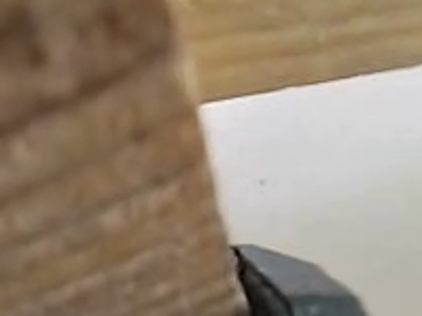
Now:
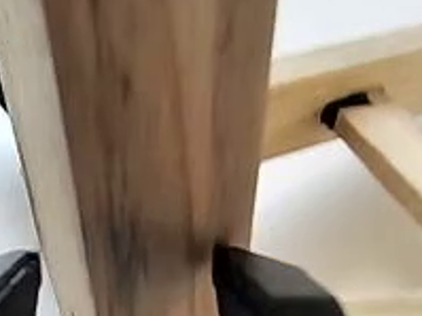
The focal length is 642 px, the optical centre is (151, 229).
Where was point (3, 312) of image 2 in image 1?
on the gripper
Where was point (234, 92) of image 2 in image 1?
moved
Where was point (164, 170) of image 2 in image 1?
moved
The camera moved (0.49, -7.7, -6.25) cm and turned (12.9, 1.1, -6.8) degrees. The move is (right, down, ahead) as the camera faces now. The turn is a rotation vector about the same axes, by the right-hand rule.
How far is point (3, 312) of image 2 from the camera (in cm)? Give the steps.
In image 1: it moves with the camera, so can't triangulate
Estimated depth ~ 8.1 cm
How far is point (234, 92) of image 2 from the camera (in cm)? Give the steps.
In image 1: it moved, so can't triangulate
Estimated depth ~ 8.8 cm
